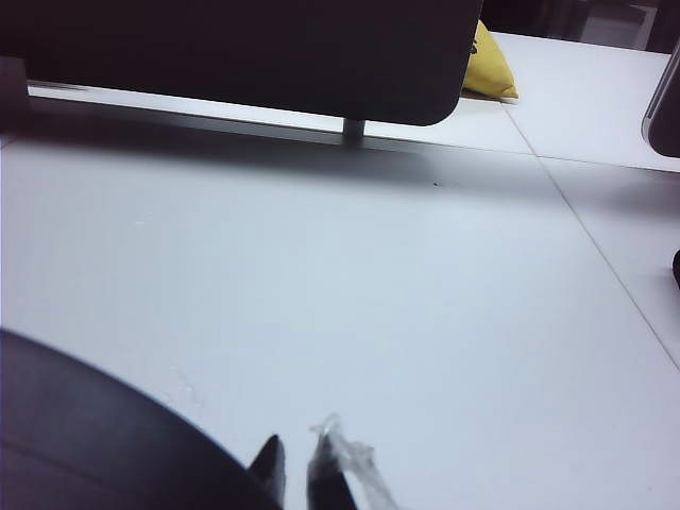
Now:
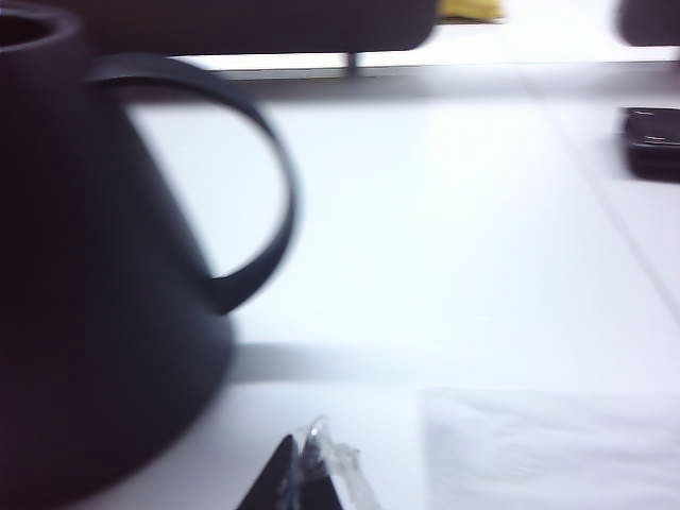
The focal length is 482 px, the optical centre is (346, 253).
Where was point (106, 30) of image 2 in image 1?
[60, 51]
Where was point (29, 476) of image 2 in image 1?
out of view
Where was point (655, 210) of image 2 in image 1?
out of view
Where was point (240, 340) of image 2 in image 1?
out of view
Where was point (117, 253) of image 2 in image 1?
out of view
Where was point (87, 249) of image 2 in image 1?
out of view
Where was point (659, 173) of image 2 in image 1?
out of view
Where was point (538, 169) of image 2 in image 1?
[587, 311]
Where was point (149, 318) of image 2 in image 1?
out of view
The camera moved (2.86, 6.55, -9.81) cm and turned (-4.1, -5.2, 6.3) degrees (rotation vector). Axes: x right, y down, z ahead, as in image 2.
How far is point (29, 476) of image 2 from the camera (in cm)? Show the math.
Match in image 1: out of view, so can't triangulate
Depth: about 19.0 cm
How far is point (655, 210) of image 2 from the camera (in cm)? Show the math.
Match in image 1: out of view, so can't triangulate
Depth: about 34.7 cm
